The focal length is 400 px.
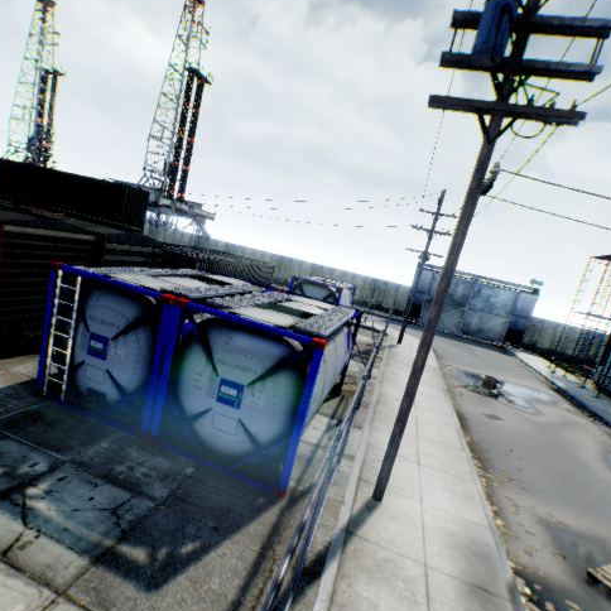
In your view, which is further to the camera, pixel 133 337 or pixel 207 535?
pixel 133 337

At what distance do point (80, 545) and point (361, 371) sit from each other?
13825 millimetres

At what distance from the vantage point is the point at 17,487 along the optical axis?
5.68m

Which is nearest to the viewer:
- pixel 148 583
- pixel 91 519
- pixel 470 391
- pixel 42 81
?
pixel 148 583

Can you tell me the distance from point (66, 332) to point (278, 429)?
16.6 ft

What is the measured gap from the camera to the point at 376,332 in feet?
98.5

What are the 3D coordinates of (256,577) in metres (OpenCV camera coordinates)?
(-0.68, 3.76, 5.34)

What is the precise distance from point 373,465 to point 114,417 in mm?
5971

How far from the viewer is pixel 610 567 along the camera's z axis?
8036mm

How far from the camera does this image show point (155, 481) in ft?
22.1

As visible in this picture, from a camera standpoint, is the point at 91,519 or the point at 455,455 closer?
the point at 91,519

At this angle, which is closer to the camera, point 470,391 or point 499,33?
point 499,33

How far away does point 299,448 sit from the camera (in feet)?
30.6

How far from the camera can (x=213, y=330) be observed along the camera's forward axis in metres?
7.58

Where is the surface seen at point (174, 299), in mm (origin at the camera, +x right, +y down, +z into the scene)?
(-2554, -84, 7662)

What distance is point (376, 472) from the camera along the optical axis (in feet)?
30.1

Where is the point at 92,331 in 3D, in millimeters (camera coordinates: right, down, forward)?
(-4428, 561, 8019)

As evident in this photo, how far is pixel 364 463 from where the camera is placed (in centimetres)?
943

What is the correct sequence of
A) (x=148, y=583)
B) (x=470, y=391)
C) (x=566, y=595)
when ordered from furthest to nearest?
1. (x=470, y=391)
2. (x=566, y=595)
3. (x=148, y=583)

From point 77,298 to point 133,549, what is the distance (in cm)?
507

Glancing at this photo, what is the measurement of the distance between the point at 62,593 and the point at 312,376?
449 centimetres

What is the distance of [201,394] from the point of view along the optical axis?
7555mm

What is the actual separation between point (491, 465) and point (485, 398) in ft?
26.9
